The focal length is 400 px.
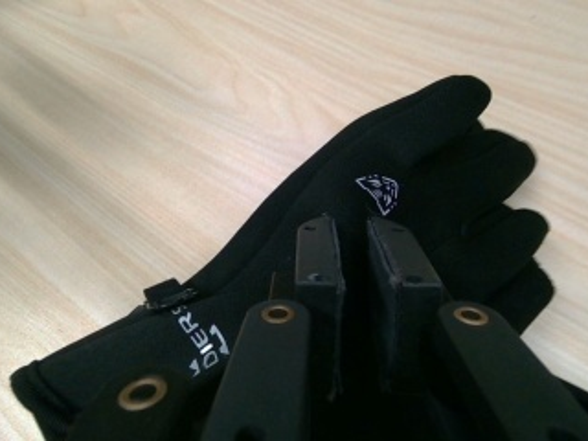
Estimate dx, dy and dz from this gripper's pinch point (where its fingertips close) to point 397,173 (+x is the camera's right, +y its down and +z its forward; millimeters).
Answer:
(16, -20, 2)

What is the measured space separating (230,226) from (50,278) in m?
0.09

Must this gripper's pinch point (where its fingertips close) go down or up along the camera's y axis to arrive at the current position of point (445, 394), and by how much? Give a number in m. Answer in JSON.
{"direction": "down", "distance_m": 0.020}

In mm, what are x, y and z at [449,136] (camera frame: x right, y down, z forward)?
(53, -29, 134)

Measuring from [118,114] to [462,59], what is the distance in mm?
199

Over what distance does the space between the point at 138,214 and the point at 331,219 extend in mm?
130

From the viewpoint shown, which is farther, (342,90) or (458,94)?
(342,90)

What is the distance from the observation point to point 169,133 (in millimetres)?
219

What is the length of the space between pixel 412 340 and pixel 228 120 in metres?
0.17

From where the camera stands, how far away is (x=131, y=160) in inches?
8.39

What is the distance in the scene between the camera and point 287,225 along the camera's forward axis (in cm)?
10.9

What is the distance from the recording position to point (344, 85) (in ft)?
0.73

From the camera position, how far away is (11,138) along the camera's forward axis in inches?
8.97

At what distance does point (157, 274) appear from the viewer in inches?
7.18

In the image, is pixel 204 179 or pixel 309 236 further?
pixel 204 179

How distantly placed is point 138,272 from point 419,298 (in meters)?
0.15

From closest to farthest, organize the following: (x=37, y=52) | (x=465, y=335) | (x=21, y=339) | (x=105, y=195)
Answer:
1. (x=465, y=335)
2. (x=21, y=339)
3. (x=105, y=195)
4. (x=37, y=52)

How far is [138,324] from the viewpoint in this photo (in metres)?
0.09

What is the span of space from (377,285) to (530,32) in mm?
229

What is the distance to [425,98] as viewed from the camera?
0.427 ft

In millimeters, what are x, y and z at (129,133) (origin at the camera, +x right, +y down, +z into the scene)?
(-90, -48, 222)

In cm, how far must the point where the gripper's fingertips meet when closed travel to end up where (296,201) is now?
1.7

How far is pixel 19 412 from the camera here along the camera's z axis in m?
0.16

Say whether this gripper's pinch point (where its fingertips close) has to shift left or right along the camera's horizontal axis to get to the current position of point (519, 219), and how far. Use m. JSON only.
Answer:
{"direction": "right", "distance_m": 0.065}

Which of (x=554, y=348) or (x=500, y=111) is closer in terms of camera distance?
(x=554, y=348)

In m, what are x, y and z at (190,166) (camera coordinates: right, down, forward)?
(-0.053, -0.028, 0.208)

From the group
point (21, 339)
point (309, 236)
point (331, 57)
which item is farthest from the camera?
point (331, 57)
